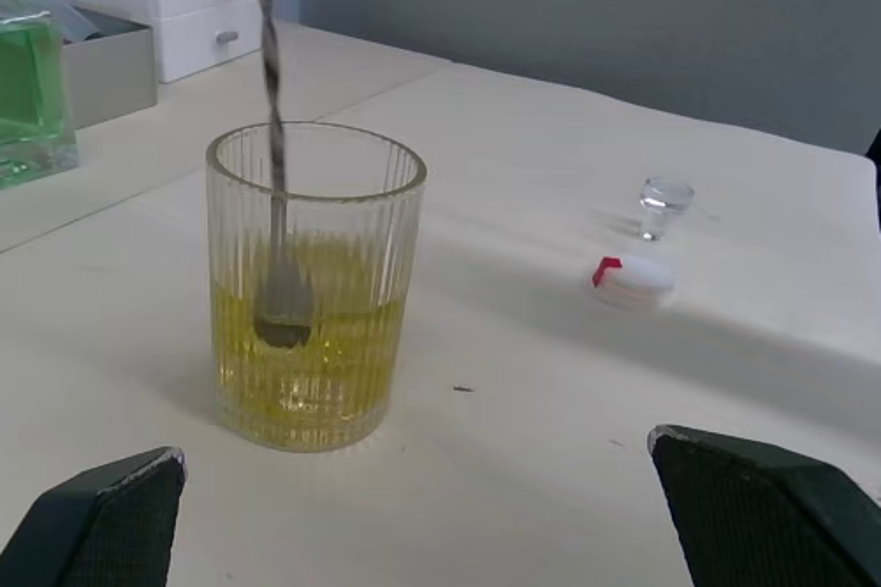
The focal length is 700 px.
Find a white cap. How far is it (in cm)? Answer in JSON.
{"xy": [630, 282], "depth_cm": 35.8}
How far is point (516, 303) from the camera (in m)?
0.344
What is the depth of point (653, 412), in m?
0.284
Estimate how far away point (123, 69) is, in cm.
47.4
